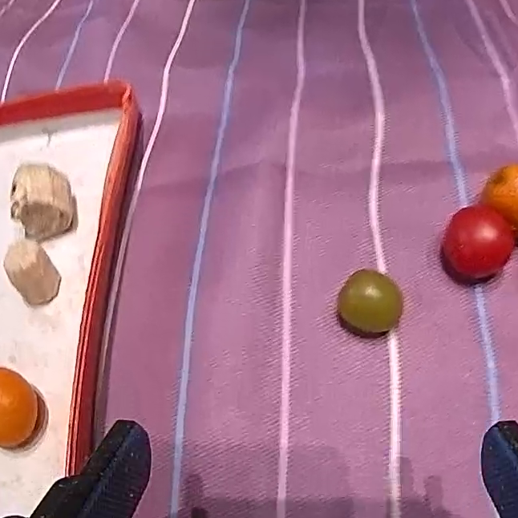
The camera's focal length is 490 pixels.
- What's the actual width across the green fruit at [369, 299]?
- Around 2.8 cm, I'd say.
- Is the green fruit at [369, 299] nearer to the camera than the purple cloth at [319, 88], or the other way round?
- That would be the green fruit.
